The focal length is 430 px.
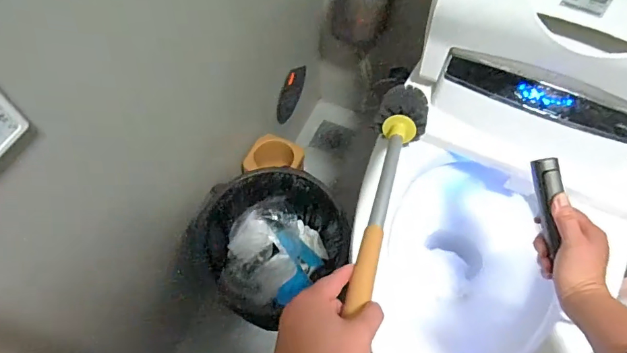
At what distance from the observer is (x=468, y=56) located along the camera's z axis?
64.4 centimetres

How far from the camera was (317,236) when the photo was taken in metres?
0.90

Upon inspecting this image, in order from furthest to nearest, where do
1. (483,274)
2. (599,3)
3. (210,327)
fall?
(483,274) > (210,327) > (599,3)

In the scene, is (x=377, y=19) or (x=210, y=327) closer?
(x=210, y=327)

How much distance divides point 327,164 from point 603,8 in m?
0.70

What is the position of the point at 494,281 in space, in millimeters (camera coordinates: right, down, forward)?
(331, 192, 786)

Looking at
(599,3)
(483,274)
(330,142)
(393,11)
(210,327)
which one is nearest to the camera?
(599,3)

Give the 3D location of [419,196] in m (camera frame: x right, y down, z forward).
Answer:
(0.201, 0.038, 0.818)

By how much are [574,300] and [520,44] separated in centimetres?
33.8

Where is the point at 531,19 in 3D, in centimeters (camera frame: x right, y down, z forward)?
(28.0, -20.1, 55.1)

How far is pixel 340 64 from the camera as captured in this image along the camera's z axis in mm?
1020

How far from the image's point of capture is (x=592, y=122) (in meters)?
0.62

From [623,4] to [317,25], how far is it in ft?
1.78

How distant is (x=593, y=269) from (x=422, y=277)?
35.0 cm

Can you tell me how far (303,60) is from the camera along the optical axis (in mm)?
946

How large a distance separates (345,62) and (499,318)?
2.086ft

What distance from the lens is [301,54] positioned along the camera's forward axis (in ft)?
3.08

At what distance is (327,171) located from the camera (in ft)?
3.81

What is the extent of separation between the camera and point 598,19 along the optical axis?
603 mm

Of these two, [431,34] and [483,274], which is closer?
[431,34]

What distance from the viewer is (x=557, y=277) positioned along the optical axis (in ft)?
1.56

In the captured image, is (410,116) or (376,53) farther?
(376,53)

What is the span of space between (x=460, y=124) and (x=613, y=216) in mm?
267
